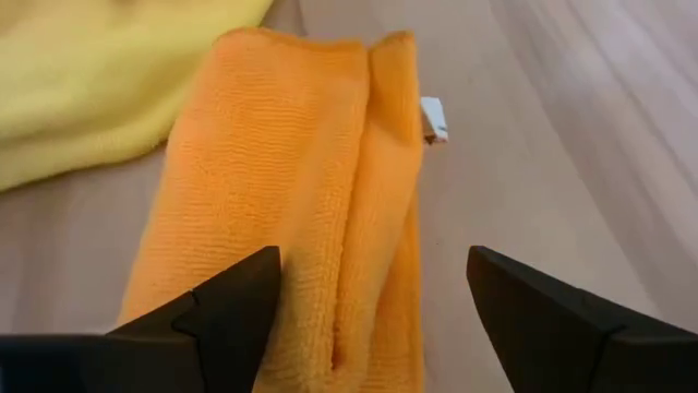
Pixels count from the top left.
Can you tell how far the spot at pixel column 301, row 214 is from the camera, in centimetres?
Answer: 11.8
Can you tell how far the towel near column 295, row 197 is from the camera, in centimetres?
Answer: 12.7
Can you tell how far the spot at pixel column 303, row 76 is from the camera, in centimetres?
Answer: 15.4
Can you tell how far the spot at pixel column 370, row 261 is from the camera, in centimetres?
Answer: 11.1
